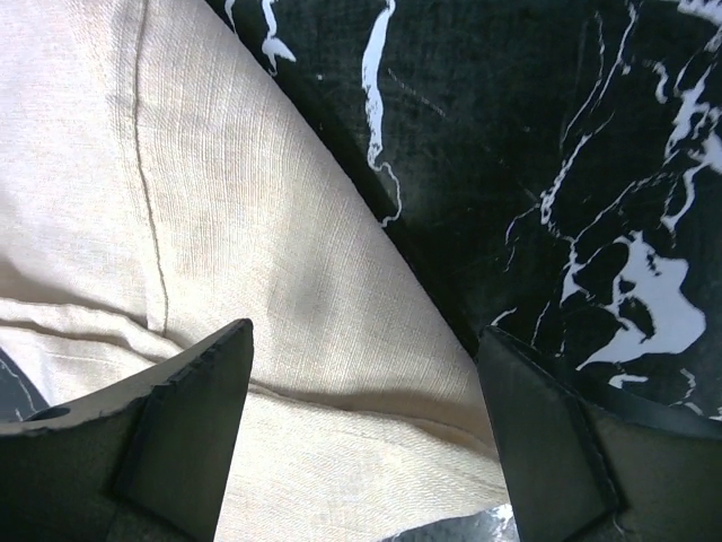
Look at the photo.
Of point <88, 191> and point <526, 491>, the one sitting further away is point <88, 191>.
Point <305, 481> is at a depth of 7.1 in.
A straight line from point <671, 296> to point <578, 148> would be 2.1 in long.
The camera is separated from point <690, 225> by 4.8 in.
In camera coordinates, point <644, 515> has a depth of 2.5 in.
Point <578, 148> appears at a camera distance of 5.0 in.
The depth of point <671, 296> is 5.1 in.
Point <526, 491> and point <305, 481> sit about 4.1 in from each other.
